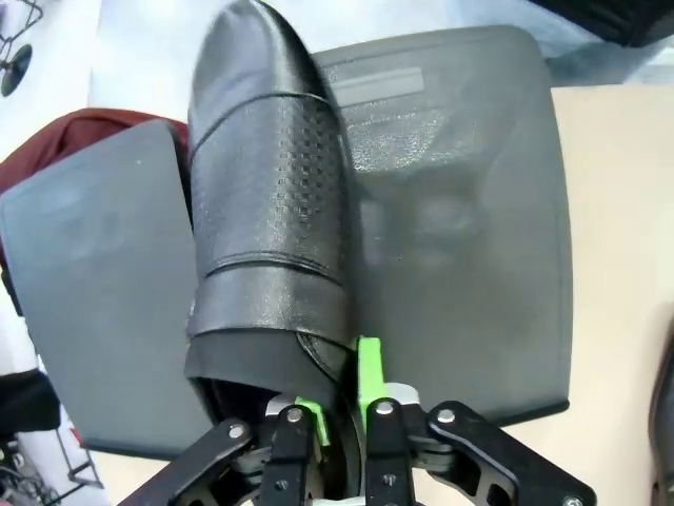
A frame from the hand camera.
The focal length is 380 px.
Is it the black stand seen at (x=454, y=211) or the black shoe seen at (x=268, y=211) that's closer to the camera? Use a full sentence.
From the camera's viewpoint, the closer of the black stand seen at (x=454, y=211) and the black shoe seen at (x=268, y=211) is the black shoe.
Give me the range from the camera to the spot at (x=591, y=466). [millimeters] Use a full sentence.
The distance from the camera to the spot at (x=591, y=466) is 270 mm.
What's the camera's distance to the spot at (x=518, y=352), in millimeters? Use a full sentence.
In this image, the depth of the spot at (x=518, y=352) is roughly 217 mm.
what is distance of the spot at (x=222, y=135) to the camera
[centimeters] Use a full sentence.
In camera coordinates, the spot at (x=222, y=135) has a depth of 14.8 cm.
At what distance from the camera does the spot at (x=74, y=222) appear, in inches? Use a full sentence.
Looking through the camera, the spot at (x=74, y=222) is about 9.1 in away.
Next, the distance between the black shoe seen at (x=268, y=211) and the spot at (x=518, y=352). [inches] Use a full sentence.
Between the black shoe seen at (x=268, y=211) and the spot at (x=518, y=352), the distance is 7.1 in.
